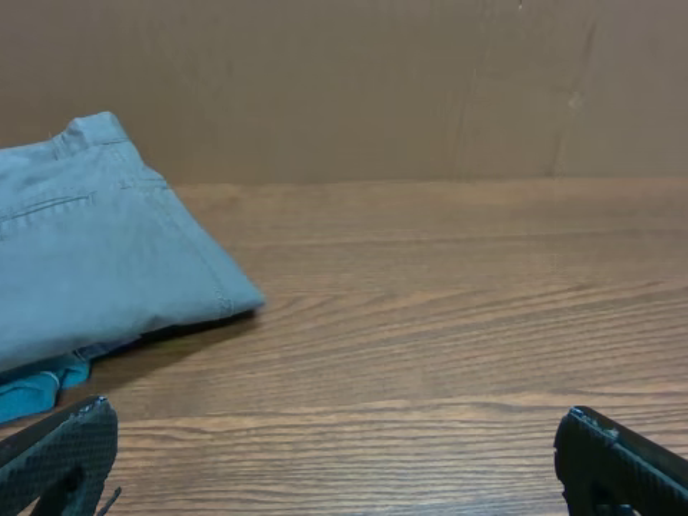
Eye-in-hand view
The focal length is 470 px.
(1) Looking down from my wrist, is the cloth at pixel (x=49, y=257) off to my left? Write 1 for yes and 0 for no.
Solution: 1
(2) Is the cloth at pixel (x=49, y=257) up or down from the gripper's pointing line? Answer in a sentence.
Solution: To aim directly at the cloth at pixel (x=49, y=257), the end effector must shift, in its own frame, down.
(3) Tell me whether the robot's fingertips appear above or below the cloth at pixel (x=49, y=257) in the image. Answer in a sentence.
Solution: In the image, the robot's fingertips are below the cloth at pixel (x=49, y=257).
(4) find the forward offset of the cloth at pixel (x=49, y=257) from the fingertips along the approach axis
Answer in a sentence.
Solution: Along the gripper's pointing direction, the cloth at pixel (x=49, y=257) lies ahead of the fingertips by 207 mm.
